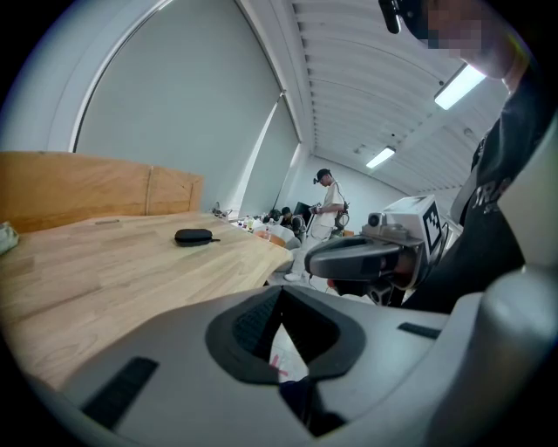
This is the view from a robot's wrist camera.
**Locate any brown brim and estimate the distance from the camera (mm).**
I can't tell, because I don't see any brown brim.

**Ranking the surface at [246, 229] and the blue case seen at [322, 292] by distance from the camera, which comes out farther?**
I can't see the blue case here.

